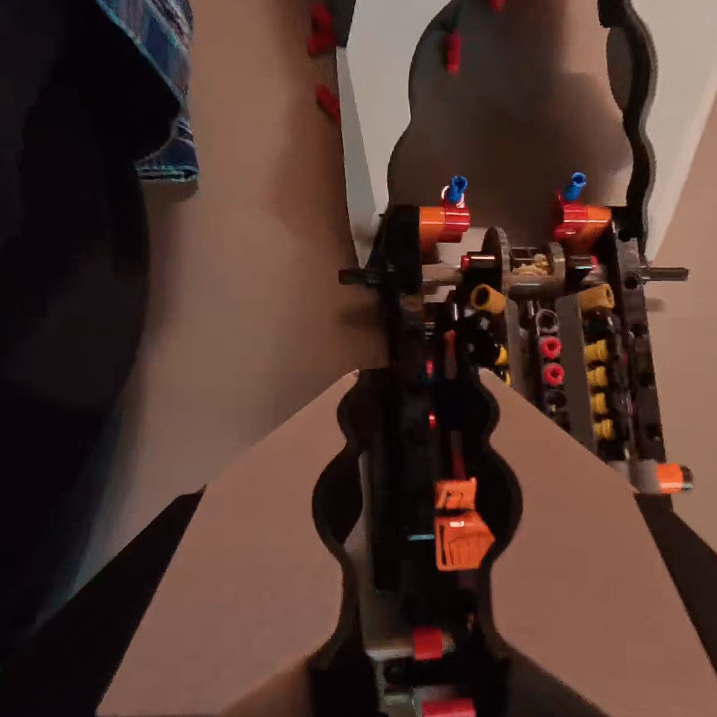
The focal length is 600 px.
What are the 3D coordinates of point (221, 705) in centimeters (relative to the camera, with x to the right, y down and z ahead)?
(-1.4, 3.7, 6.1)

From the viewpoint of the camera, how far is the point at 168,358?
0.206 m

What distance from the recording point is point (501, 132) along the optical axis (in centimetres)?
23.3

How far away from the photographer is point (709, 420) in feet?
0.659

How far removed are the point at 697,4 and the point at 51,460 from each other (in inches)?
8.10

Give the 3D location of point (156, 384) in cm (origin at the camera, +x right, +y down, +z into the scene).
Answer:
(-6.4, 1.0, 20.3)

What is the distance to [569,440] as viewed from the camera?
4.01 inches

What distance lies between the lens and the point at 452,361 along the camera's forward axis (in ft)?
0.605

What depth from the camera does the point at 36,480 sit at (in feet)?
0.502

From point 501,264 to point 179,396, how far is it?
0.111m

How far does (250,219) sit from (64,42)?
0.079 m

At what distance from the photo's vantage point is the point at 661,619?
0.219 feet

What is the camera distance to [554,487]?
9.0 centimetres

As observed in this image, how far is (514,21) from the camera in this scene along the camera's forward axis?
24.7 centimetres

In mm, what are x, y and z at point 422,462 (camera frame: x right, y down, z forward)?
(19, 31, 170)
